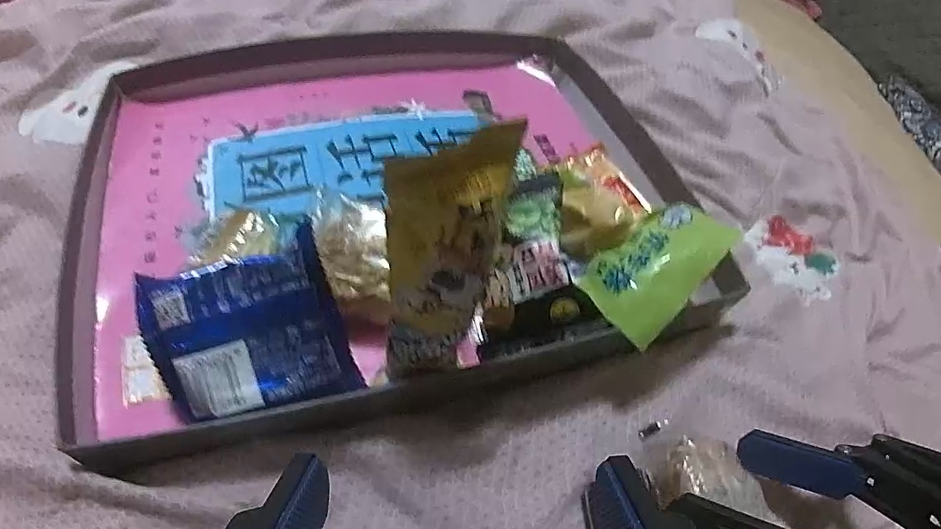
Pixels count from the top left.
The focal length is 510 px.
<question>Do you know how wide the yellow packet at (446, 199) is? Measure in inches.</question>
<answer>1.2in</answer>
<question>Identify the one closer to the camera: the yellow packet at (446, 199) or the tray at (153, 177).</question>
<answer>The yellow packet is closest.</answer>
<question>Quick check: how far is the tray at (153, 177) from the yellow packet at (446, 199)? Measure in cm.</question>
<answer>Around 19.1cm.</answer>
